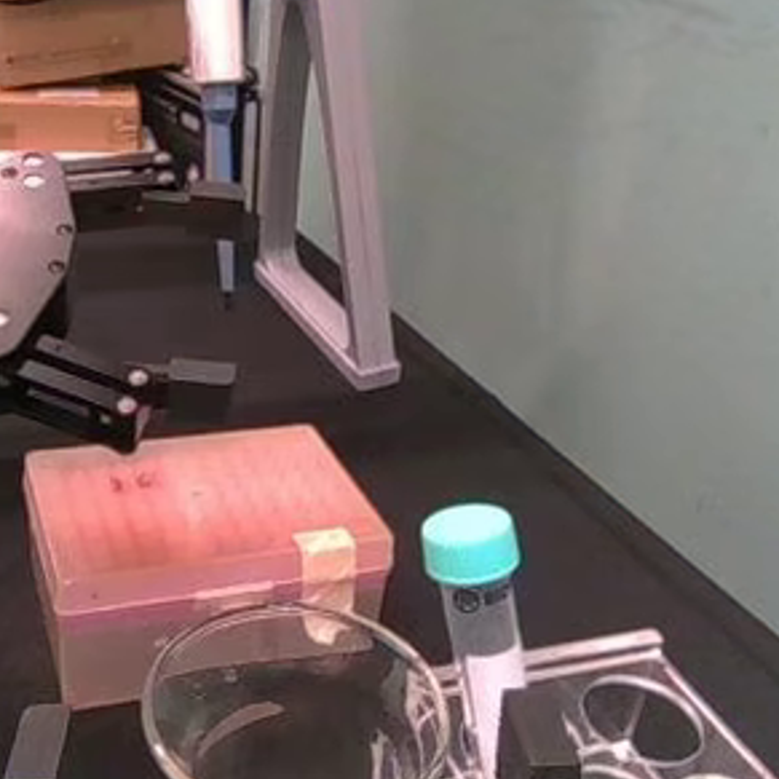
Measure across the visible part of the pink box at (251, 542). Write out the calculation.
Real size ~ 11.9 cm
Opposite edges: (38, 585), (379, 517)
Apparent size = sqrt((379 - 38)**2 + (585 - 517)**2) = 348 px
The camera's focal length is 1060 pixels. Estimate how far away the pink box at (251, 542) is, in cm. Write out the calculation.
Distance from the camera = focal length * real size / apparent size = 1060 * 11.9 / 348 = 36.2 cm
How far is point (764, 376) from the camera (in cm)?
85.0
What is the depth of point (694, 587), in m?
0.43
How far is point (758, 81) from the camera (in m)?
0.82
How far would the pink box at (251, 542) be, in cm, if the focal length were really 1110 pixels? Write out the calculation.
Distance from the camera = focal length * real size / apparent size = 1110 * 11.9 / 348 = 38.0 cm
